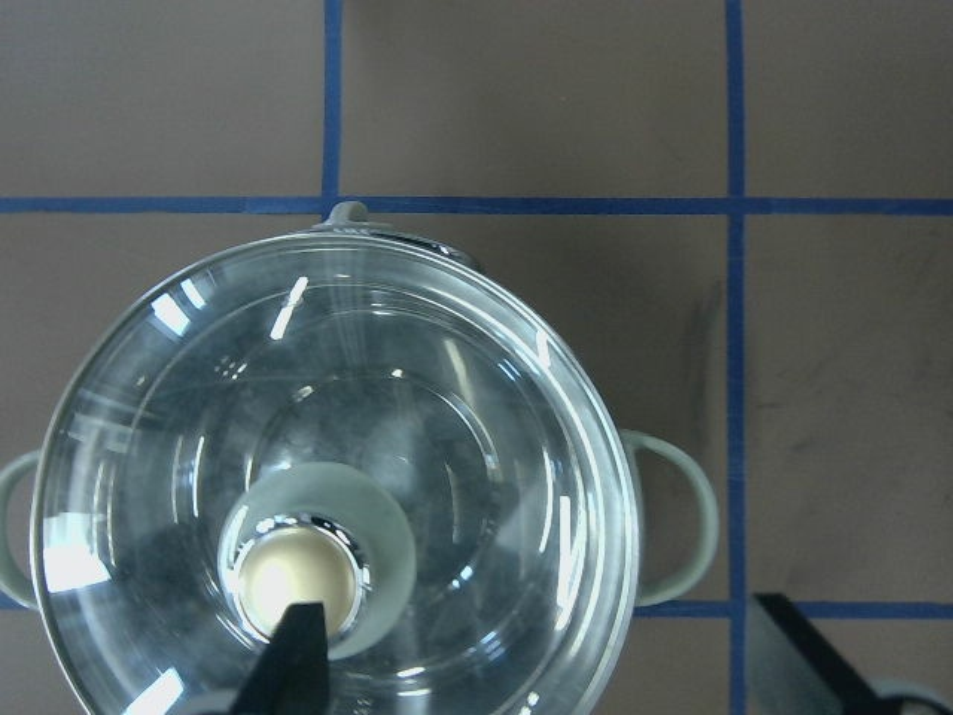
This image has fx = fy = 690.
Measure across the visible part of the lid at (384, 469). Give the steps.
Real size ≈ 23.6 cm
Opposite edges: (42, 468), (627, 470)
Size in pixels = √((627 - 42)² + (470 - 468)²) = 585 px
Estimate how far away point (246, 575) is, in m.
0.215
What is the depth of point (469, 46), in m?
0.414
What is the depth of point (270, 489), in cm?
24.2
